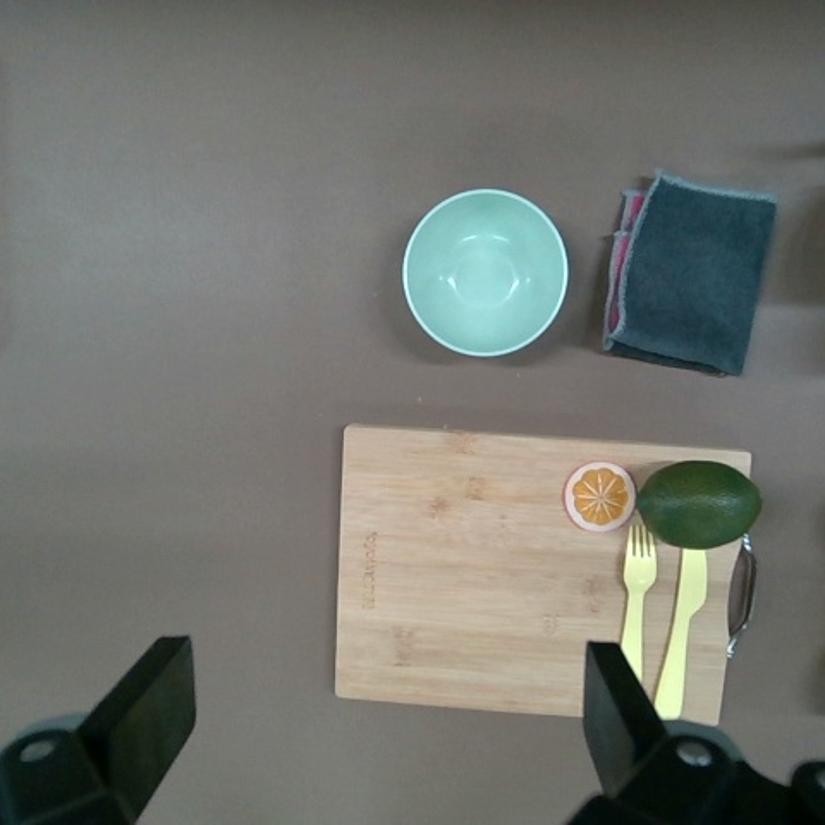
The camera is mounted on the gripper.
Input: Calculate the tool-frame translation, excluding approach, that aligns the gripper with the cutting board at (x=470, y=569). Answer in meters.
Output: right by 0.040 / down by 0.112
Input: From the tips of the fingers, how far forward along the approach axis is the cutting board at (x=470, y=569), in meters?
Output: 0.376
